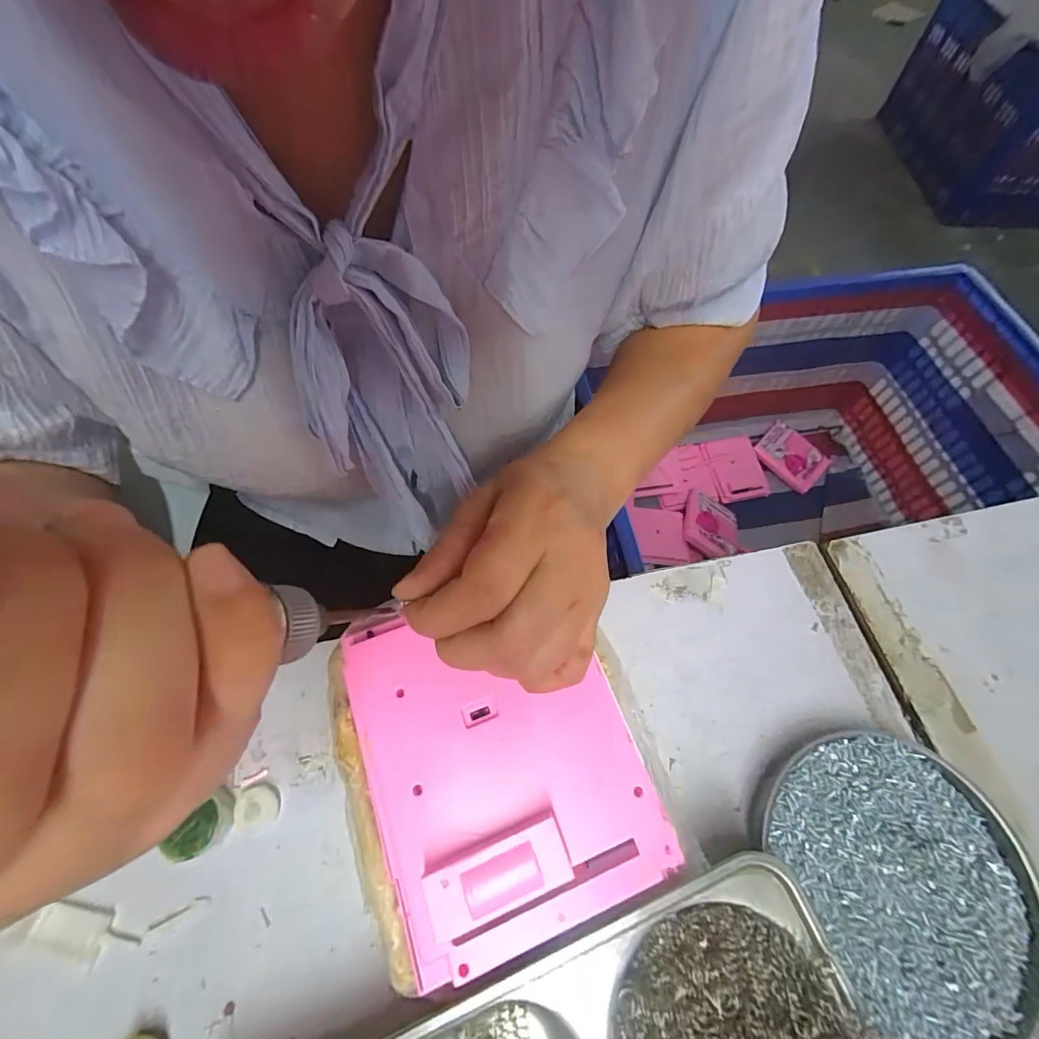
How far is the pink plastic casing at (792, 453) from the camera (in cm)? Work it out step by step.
Opposite edges: (764, 433), (821, 480)
Actual size: about 18.2 cm
Size in the image = sqrt((821 - 764)^2 + (480 - 433)^2) = 74 px
Focal length: about 460 px
Distance from the camera = focal length * actual size / size in the image = 460 * 18.2 / 74 = 113.1 cm
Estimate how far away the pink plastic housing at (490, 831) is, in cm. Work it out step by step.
Opposite edges: (383, 622), (481, 977)
Actual size: about 18.0 cm
Size in the image = sqrt((481 - 383)^2 + (977 - 622)^2) = 368 px
Distance from the camera = focal length * actual size / size in the image = 460 * 18.0 / 368 = 22.5 cm
